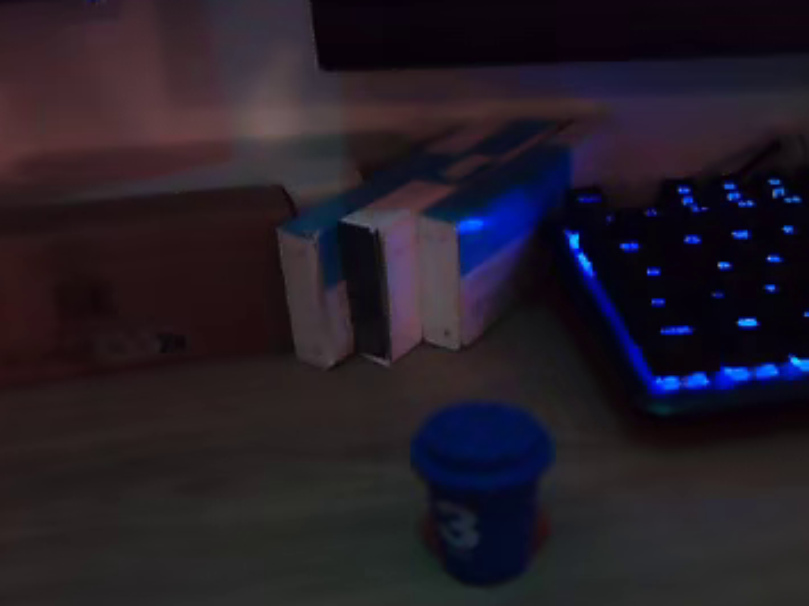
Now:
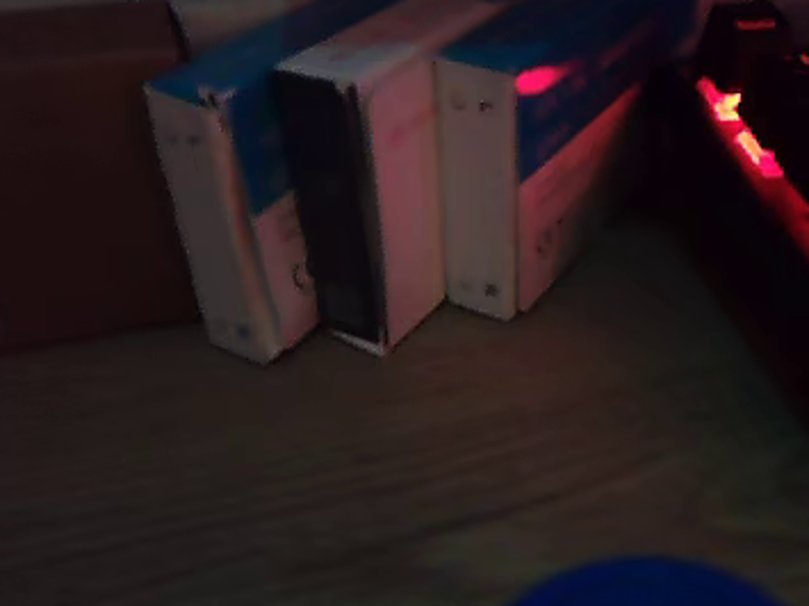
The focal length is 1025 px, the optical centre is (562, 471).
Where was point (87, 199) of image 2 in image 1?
[242, 283]
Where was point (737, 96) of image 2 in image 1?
[578, 235]
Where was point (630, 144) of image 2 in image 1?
[529, 260]
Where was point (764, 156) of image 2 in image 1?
[588, 265]
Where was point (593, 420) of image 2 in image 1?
[496, 395]
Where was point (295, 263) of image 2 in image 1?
[344, 316]
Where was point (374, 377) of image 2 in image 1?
[384, 376]
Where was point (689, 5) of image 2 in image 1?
[565, 185]
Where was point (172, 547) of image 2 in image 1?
[285, 443]
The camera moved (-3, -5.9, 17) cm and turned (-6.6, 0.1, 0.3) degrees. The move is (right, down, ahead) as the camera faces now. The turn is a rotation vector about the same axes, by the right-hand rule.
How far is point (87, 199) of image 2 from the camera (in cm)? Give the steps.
Same point in image 1: (242, 283)
Lens distortion: small
Without the rotation = (242, 283) rotated by (6.6, -0.1, -0.3) degrees = (230, 159)
Parallax in x = 230 − 87 = 143 px
Pixels from centre = 230 − 562 = -332 px
Depth = (focal length × move right − pixels from centre × move ahead) / parallax = (1025 × (-3) − (-332) × 17) / 143 = (-3075 − (-5644)) / 143 = 2569 / 143 = 18.0 cm
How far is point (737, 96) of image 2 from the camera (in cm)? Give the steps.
Same point in image 1: (578, 235)
Lens distortion: small
Without the rotation = (578, 235) rotated by (6.6, -0.1, -0.3) degrees = (575, 107)
Parallax in x = 575 − 737 = -162 px
Pixels from centre = 575 − 562 = 13 px
Depth = (focal length × move right − pixels from centre × move ahead) / parallax = (1025 × (-3) − 13 × 17) / (-162) = (-3075 − 221) / (-162) = -3296 / (-162) = 20.3 cm
